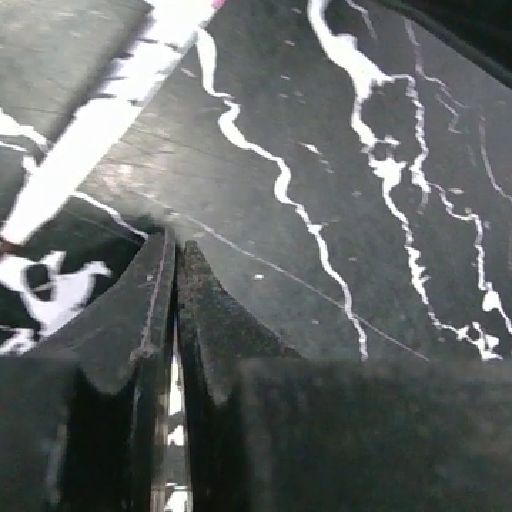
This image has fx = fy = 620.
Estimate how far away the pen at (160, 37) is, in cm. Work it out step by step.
Physical span ≈ 1.2 cm
Edges: (142, 24), (183, 55)
Span in pixels = √((183 − 142)² + (55 − 24)²) = 51 px
Depth = focal length × physical span / span in pixels = 620 × 1.2 / 51 = 14.6 cm
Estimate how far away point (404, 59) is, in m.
0.172
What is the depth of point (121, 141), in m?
0.141
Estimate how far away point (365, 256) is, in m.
0.179
